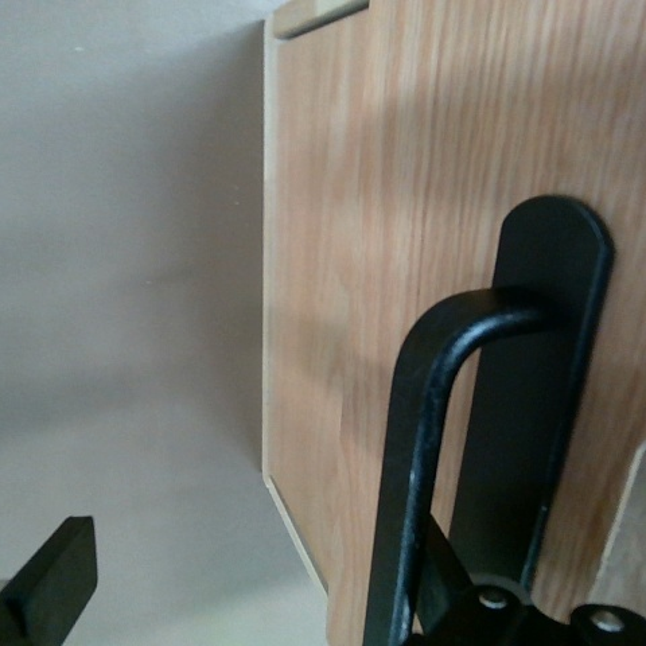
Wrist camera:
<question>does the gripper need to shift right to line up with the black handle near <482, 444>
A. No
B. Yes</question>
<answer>B</answer>
